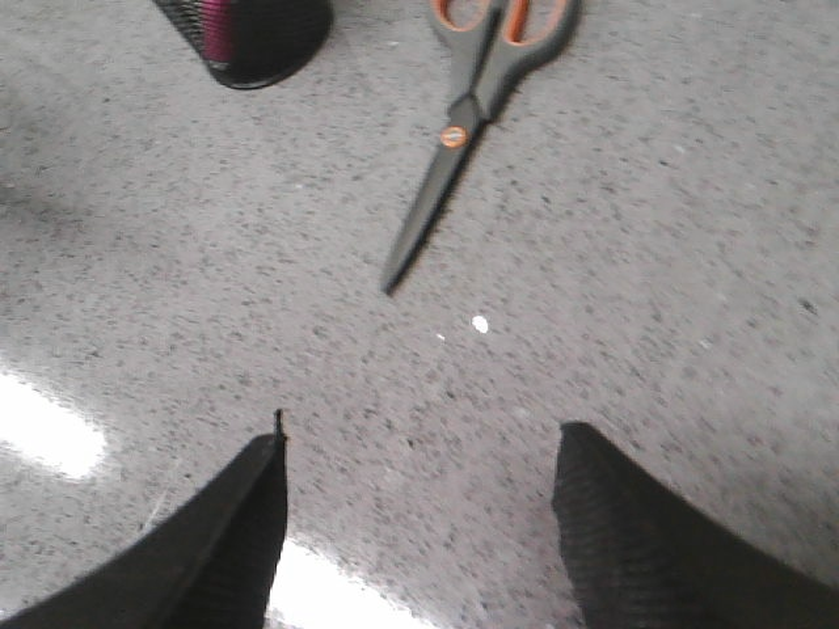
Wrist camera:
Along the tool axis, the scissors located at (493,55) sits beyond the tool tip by 23 cm.
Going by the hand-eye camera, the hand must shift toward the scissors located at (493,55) up.
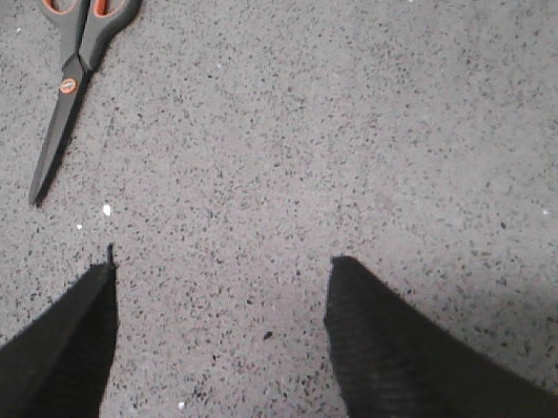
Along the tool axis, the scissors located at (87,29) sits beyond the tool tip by 26 cm.
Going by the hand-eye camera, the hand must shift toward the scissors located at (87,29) up.
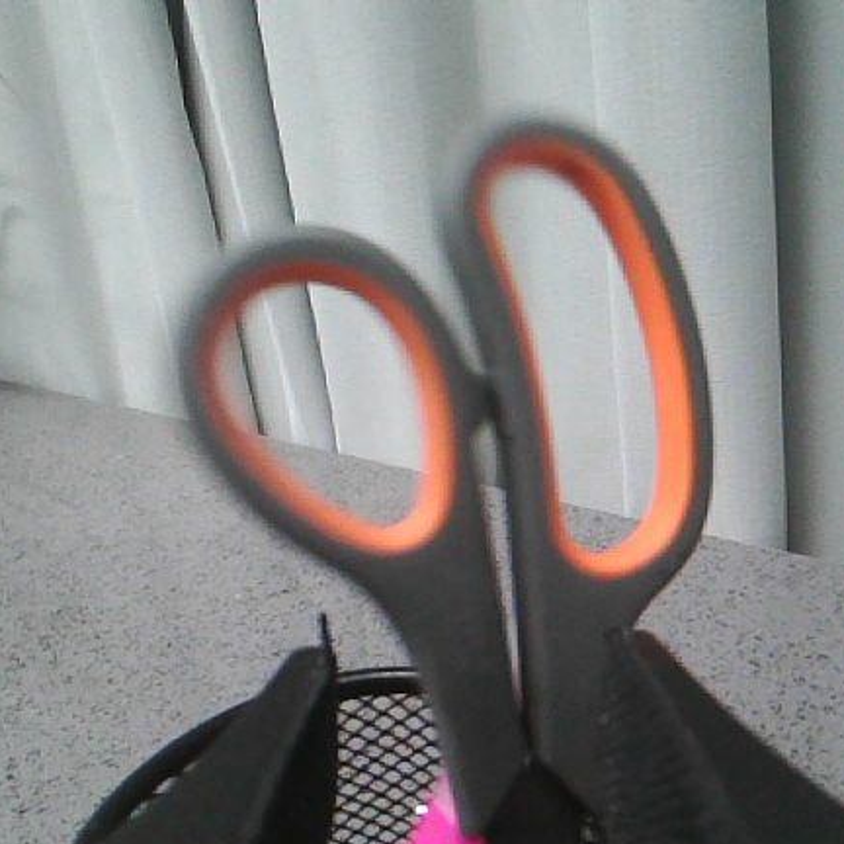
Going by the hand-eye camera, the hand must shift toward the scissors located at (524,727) down.
